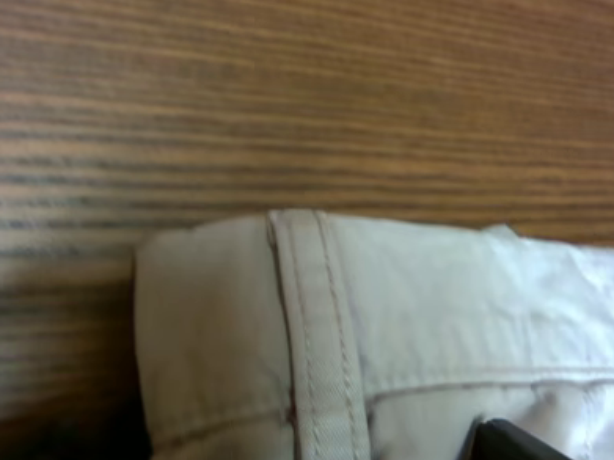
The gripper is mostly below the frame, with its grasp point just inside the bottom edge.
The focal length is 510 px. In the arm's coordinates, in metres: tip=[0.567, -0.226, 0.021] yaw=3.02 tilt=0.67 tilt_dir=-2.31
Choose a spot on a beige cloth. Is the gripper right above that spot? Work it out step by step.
Beige cloth: pixel (344, 333)
Going straight down, the gripper lands at: (274, 445)
Offset right in the picture ≈ 0.011 m
Offset up in the picture ≈ 0.020 m
Picture right, in the arm's axes = (cos(yaw), sin(yaw)) = (cos(3.02), sin(3.02)) = (-0.993, 0.121)
Picture up, in the arm's axes = (-sin(yaw), cos(yaw)) = (-0.121, -0.993)
Move = offset right × picture right + offset up × picture up = 0.011 × (-0.993, 0.121) + 0.020 × (-0.121, -0.993) = (-0.013, -0.019) m
New position = tip + move = (0.567, -0.226) + (-0.013, -0.019) = (0.554, -0.245) m
Length of the move = √((-0.013)² + (-0.019)²) = 0.023 m
Lined up (within 0.02 m)? 0.023 ≥ 0.02, so no
